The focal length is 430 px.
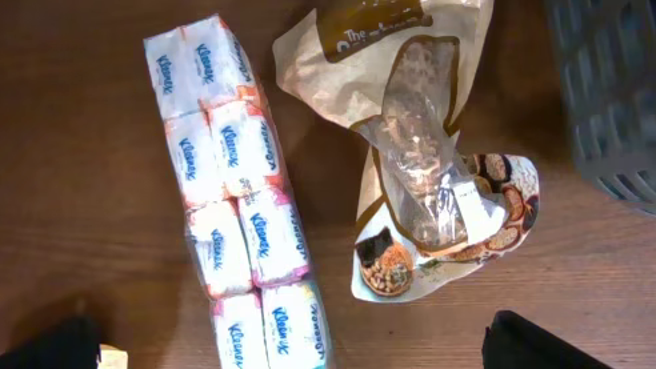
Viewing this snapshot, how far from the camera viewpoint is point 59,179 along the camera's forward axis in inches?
13.23

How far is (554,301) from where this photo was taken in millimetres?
283

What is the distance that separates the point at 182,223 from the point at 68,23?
0.654 feet

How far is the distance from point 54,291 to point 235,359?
0.627 feet

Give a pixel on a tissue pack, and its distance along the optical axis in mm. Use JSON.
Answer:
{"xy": [239, 225], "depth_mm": 245}

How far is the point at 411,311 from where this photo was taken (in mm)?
294

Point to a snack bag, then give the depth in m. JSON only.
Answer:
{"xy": [424, 171], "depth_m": 0.242}

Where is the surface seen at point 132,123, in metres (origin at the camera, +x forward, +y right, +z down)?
(0.333, -0.154, -0.048)

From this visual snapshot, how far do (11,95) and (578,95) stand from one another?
1.384 feet

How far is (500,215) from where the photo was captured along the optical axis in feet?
0.804

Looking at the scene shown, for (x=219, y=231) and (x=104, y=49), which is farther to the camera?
(x=104, y=49)

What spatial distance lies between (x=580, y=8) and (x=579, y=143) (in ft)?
0.251

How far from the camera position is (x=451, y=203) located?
238mm

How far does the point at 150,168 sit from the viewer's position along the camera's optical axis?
1.072ft

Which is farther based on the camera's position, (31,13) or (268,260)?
(31,13)

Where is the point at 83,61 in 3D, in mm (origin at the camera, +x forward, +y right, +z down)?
(344, -202, -101)

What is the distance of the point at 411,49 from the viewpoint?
25.5 cm

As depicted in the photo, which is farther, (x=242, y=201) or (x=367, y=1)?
(x=367, y=1)

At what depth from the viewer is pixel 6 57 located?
1.163 ft
